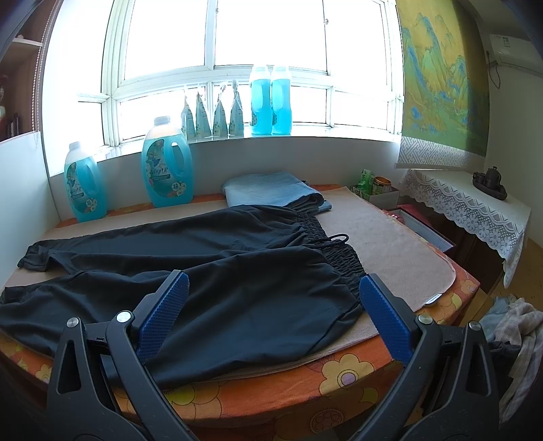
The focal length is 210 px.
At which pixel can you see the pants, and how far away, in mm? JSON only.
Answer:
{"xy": [221, 265], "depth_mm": 291}

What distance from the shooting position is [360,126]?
61.83 inches

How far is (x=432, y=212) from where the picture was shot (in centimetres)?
82.3

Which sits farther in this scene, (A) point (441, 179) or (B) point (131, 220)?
(A) point (441, 179)

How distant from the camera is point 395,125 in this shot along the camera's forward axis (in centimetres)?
155.1

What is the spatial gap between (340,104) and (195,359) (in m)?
1.755

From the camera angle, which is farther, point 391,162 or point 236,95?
point 391,162

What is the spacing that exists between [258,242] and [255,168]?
0.363 metres

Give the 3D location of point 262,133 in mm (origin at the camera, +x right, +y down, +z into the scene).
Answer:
(-36, -311, 759)

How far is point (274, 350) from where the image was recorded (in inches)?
7.97

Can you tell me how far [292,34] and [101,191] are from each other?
155.4cm

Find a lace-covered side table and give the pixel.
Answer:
(475, 210)

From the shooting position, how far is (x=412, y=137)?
0.771m

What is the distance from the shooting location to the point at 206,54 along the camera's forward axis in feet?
3.371

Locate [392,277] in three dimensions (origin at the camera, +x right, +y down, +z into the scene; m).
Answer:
(0.215, 0.112, 0.319)

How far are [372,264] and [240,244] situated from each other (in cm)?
25.7

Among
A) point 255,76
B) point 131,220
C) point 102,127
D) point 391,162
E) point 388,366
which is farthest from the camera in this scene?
point 102,127

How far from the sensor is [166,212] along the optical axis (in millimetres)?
558

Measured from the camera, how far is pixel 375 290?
0.088m

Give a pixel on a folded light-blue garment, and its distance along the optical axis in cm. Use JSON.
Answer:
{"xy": [268, 188], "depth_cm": 62.1}
